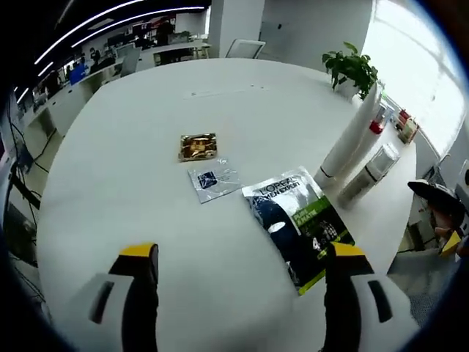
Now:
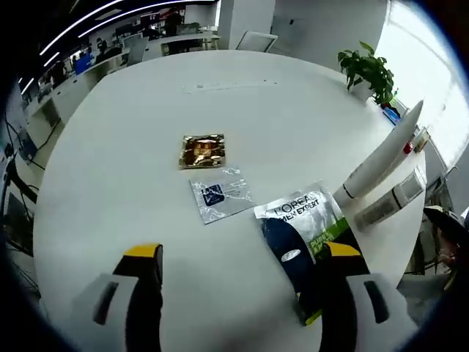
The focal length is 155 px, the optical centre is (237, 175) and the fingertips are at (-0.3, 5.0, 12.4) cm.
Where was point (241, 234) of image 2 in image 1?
[232, 210]
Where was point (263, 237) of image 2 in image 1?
[251, 212]
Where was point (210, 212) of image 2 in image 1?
[205, 193]
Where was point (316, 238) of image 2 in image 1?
[299, 212]
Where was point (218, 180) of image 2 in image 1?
[211, 168]
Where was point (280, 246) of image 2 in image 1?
[266, 219]
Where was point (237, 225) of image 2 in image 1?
[228, 203]
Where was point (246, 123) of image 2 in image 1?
[235, 123]
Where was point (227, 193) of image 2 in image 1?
[219, 178]
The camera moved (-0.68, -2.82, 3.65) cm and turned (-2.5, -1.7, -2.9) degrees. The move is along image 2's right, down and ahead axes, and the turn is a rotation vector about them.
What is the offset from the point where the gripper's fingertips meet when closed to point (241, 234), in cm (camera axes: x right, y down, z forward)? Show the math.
In image 1: (232, 210)
Lens distortion: too large to triangulate
Depth ≈ 15.9 cm
Right of the camera ≈ 0.4 cm
Down from the camera ≈ 6.3 cm
Offset = (right, down, depth) − fingertips = (0.4, 6.3, 15.9) − (-0.3, 5.0, 12.4) = (0.7, 1.3, 3.5) cm
Between the fingers? no
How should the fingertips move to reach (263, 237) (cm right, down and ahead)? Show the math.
In image 1: (251, 212)
Lens distortion: too large to triangulate
Depth ≈ 15.8 cm
Right of the camera ≈ 2.8 cm
Down from the camera ≈ 6.8 cm
Offset = (right, down, depth) − fingertips = (2.8, 6.8, 15.8) − (-0.3, 5.0, 12.4) = (3.1, 1.8, 3.4) cm
Between the fingers? no
